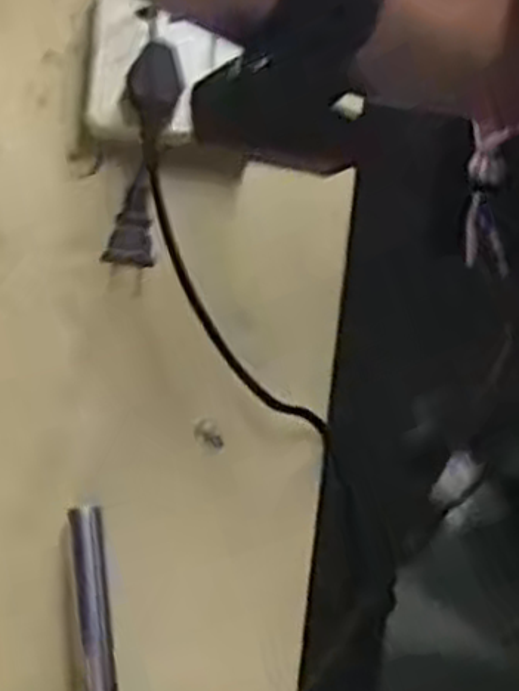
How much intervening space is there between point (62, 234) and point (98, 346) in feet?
0.207

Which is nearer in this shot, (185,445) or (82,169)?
(82,169)

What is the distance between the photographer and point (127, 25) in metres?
0.549

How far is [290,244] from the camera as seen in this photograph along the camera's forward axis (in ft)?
1.902

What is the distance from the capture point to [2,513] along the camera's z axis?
23.73 inches

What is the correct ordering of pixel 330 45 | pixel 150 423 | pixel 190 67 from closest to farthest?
pixel 330 45 < pixel 190 67 < pixel 150 423

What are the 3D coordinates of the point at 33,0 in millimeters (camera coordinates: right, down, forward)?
(-119, -181, 555)

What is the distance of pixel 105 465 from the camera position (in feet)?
2.011

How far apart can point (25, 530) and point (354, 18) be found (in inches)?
14.12

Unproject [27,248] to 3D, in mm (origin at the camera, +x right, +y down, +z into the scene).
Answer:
(-123, -51, 555)

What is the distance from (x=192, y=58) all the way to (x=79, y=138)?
8.3cm

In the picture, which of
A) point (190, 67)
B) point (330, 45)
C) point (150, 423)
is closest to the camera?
point (330, 45)

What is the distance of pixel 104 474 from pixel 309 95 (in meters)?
0.289

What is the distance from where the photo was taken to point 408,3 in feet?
1.298

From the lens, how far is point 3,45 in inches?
21.65

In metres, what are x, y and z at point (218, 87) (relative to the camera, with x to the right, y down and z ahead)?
(-0.016, -0.096, 0.401)

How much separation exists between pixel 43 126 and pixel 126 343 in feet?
0.412

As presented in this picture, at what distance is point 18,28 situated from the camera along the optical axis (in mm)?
553

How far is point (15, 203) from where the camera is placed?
0.562 m

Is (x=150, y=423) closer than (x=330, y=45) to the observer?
No

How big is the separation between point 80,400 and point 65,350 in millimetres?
34

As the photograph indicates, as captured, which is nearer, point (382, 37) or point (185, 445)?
point (382, 37)

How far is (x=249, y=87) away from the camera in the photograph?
1.323 ft
